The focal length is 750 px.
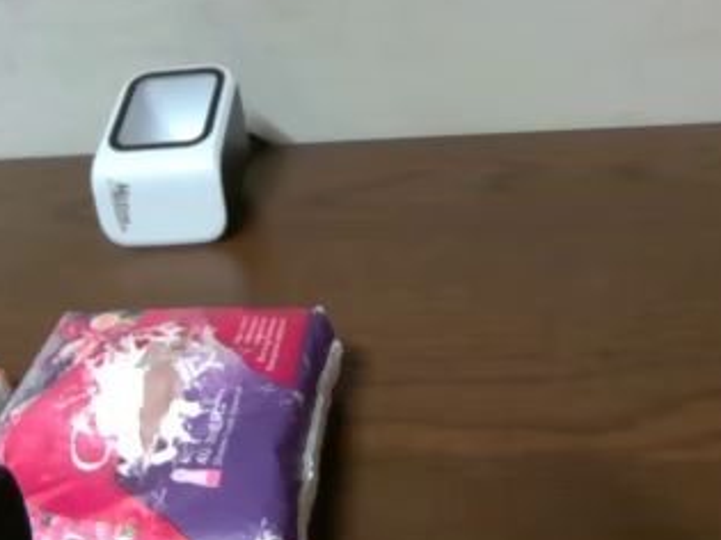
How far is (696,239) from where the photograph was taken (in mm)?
432

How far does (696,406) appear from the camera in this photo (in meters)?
0.324

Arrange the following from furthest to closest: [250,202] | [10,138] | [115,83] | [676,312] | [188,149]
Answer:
[10,138] > [115,83] > [250,202] > [188,149] > [676,312]

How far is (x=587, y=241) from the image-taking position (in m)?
0.445

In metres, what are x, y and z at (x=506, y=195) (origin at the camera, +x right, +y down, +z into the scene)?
(0.100, -0.051, 0.503)

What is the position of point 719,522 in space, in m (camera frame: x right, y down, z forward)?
(0.135, 0.095, 0.275)

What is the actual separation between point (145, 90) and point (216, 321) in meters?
0.266

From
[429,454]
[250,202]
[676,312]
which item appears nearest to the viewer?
[429,454]

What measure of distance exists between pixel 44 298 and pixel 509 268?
28.6cm

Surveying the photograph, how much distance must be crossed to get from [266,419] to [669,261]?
262mm

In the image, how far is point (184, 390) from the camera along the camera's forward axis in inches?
10.94

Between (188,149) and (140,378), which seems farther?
(188,149)

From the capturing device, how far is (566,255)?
1.428ft

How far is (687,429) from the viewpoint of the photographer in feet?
1.029

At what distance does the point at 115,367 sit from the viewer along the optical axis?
289mm

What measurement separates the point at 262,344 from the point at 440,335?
0.117m

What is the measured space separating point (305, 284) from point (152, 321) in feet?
0.446

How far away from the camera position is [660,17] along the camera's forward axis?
1.704ft

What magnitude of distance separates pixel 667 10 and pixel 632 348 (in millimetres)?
285

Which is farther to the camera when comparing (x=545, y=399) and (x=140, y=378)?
(x=545, y=399)

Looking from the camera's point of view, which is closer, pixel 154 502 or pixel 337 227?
pixel 154 502

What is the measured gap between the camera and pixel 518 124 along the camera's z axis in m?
0.580

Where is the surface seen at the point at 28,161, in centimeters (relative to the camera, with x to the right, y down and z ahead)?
(-29.5, -9.7, 66.6)
